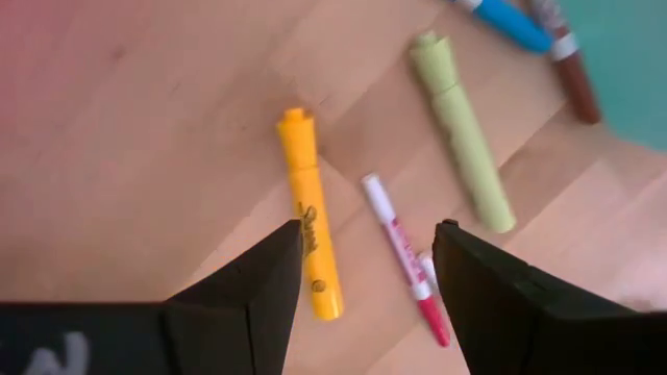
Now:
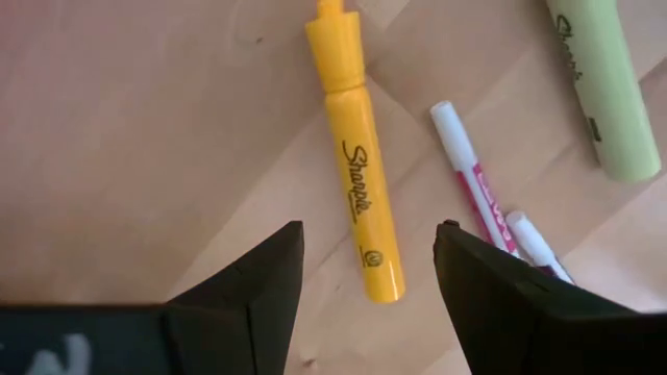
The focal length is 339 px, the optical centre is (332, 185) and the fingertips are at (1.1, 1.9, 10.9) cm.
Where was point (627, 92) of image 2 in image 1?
[488, 175]
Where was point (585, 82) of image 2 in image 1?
[463, 167]
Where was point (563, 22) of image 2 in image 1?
[447, 129]
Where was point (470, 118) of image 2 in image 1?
[391, 187]
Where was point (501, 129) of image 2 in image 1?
[412, 195]
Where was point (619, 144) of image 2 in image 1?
[487, 208]
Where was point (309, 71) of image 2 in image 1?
[278, 152]
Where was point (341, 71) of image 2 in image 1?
[301, 156]
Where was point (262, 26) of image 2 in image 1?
[247, 119]
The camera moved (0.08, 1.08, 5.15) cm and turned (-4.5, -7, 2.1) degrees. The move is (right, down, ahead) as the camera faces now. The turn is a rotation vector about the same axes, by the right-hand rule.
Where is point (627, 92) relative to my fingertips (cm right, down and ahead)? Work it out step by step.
Match in image 1: (488, 175)
Lens distortion: small
Without the rotation = (488, 175) rotated by (4.5, 7, -2.1) degrees = (542, 140)
Parallax in x = 542 − 627 = -85 px
Pixels from centre = 542 − 332 = 210 px
Depth = (focal length × move right − pixels from centre × move ahead) / parallax = (339 × 0.08 − 210 × 5.15) / (-85) = (27.12 − 1081.5) / (-85) = -1054.38 / (-85) = 12.4 cm
Right of the camera ≈ 11.0 cm
Down from the camera ≈ -3.5 cm
Offset = (right, down, depth) − fingertips = (11.0, -3.5, 12.4) − (1.1, 1.9, 10.9) = (9.9, -5.4, 1.5) cm
Between the fingers? no
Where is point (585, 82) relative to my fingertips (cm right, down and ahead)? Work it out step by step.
Match in image 1: (463, 167)
Lens distortion: small
Without the rotation = (463, 167) rotated by (4.5, 7, -2.1) degrees = (513, 132)
Parallax in x = 513 − 585 = -72 px
Pixels from centre = 513 − 332 = 181 px
Depth = (focal length × move right − pixels from centre × move ahead) / parallax = (339 × 0.08 − 181 × 5.15) / (-72) = (27.12 − 932.15) / (-72) = -905.03 / (-72) = 12.6 cm
Right of the camera = (x − centre x) × depth / focal length = (585 − 332) × 12.6 / 339 = 9.4 cm
Down from the camera = (y − centre y) × depth / focal length = (82 − 185) × 12.6 / 339 = -3.8 cm
Offset = (right, down, depth) − fingertips = (9.4, -3.8, 12.6) − (1.1, 1.9, 10.9) = (8.3, -5.7, 1.7) cm
Between the fingers? no
